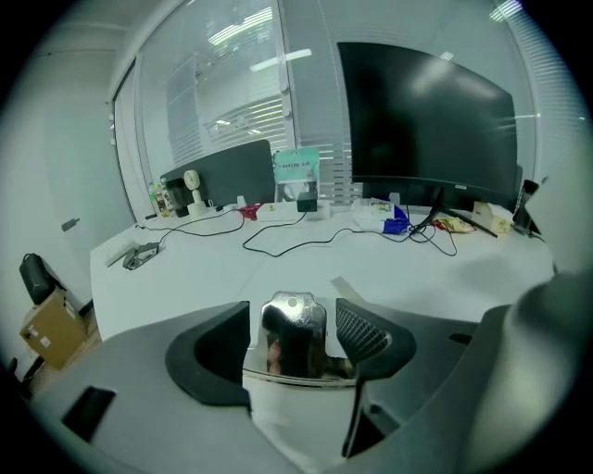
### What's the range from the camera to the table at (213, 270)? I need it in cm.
roughly 22.1 centimetres

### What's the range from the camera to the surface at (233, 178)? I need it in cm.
roughly 51.0 centimetres

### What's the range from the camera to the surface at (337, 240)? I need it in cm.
roughly 27.5 centimetres

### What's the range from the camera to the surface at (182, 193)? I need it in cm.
roughly 55.6 centimetres

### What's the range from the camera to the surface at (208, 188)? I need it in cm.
roughly 55.7 centimetres

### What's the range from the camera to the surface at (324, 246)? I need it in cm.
roughly 25.9 centimetres

